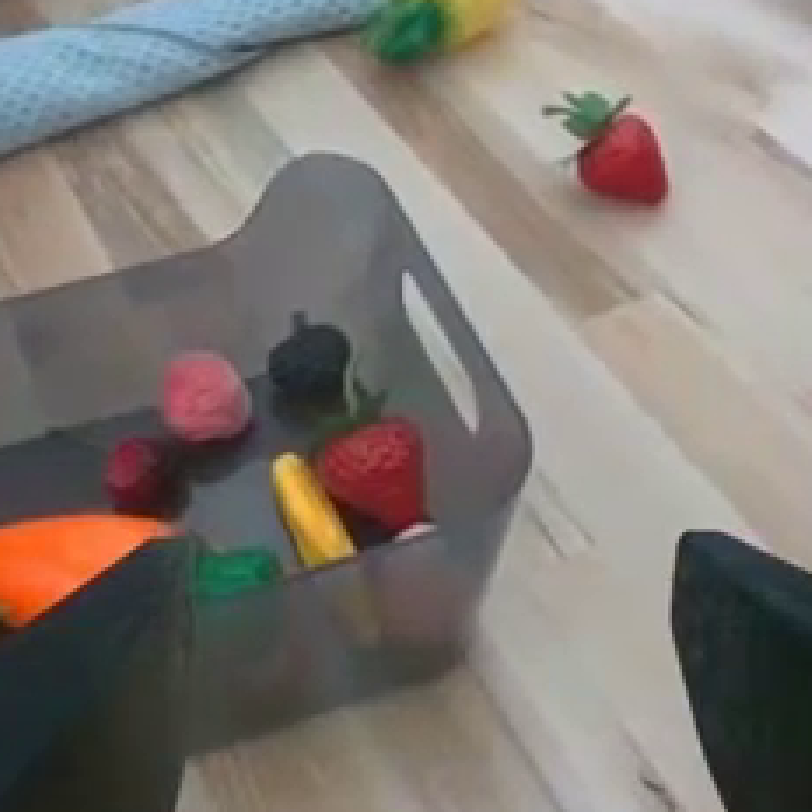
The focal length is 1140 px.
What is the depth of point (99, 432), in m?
0.37
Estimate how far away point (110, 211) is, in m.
0.45
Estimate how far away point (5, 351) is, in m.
0.34
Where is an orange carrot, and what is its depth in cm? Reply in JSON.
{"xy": [26, 565], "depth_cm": 29.9}
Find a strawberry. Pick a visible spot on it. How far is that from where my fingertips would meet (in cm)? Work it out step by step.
Where the fingertips would meet: at (438, 575), depth ~ 10.9 cm
Strawberry: at (617, 162), depth ~ 42.3 cm
Ahead = object depth - fingertip depth = 42.3 - 10.9 = 31.4 cm
Right of the fingertips ~ 9.7 cm
Down from the fingertips ~ -10.0 cm
Total distance = sqrt(ahead**2 + right**2 + down**2) = sqrt(31.4**2 + 9.7**2 + (-10.0)**2) = 34.4 cm
